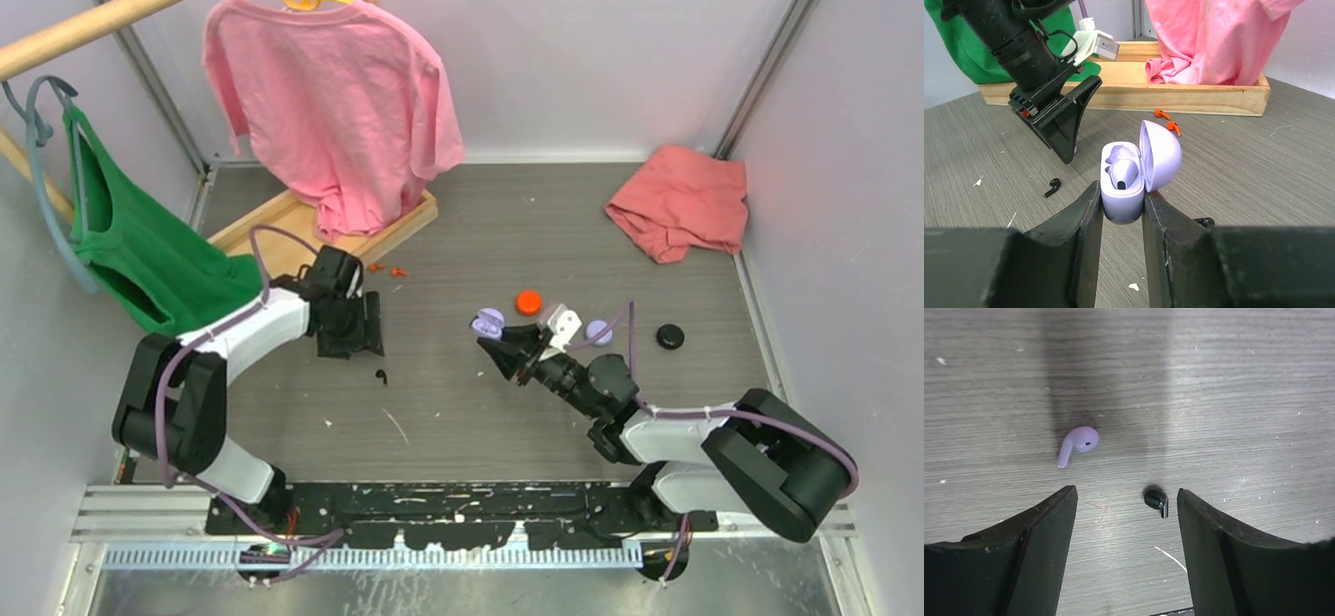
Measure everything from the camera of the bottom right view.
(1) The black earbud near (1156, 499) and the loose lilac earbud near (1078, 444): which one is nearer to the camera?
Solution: The loose lilac earbud.
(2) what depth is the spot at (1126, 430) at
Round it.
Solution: 16 cm.
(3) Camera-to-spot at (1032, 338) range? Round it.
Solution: 12 cm.
